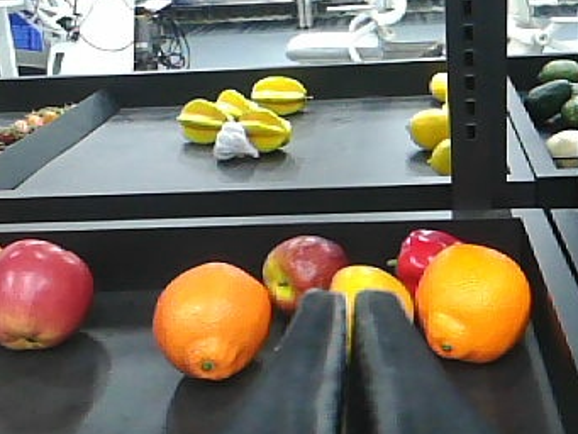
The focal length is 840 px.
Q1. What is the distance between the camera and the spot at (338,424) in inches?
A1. 3.6 inches

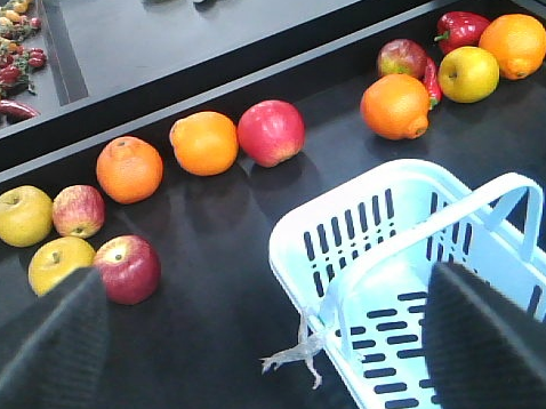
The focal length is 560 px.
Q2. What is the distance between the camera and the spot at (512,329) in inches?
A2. 3.6 inches

